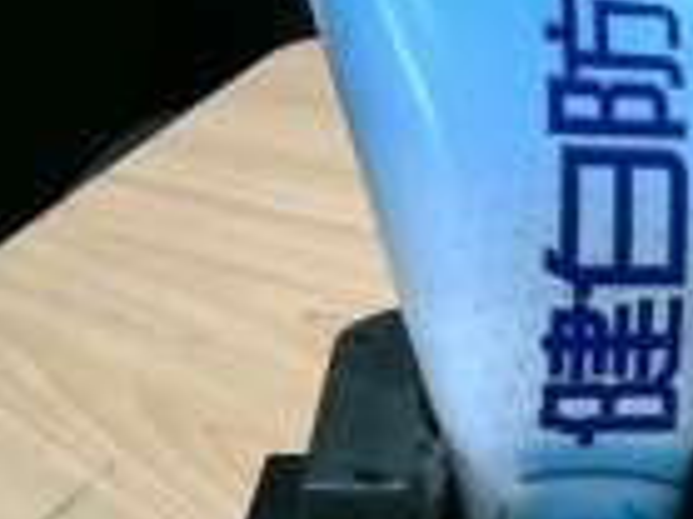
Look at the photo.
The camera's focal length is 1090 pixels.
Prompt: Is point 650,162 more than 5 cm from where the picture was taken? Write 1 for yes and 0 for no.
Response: 1

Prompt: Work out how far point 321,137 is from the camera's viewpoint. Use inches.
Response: Approximately 18.4 in

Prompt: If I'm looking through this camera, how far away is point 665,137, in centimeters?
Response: Approximately 7.4 cm

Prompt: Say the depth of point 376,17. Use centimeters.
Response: Approximately 7.5 cm

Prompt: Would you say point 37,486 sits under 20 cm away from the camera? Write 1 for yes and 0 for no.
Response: 0

